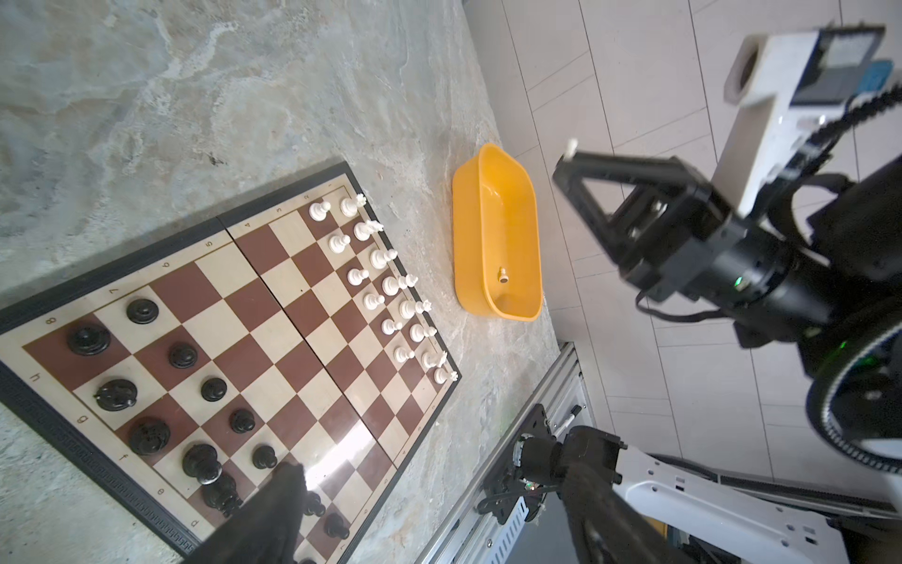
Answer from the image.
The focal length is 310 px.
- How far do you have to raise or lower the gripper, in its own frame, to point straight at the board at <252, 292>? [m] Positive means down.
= 0.024
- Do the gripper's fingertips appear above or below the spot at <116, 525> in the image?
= above
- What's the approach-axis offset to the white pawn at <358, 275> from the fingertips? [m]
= 0.238
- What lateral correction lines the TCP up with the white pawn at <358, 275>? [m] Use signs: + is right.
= -0.075
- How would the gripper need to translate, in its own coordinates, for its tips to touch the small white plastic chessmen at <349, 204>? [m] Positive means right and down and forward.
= (-0.086, -0.024, 0.274)
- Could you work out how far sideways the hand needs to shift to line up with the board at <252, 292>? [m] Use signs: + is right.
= -0.149
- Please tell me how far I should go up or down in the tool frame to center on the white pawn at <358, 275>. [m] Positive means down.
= 0.035
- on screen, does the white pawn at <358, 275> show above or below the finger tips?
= above
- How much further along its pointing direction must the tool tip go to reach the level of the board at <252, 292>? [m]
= 0.177
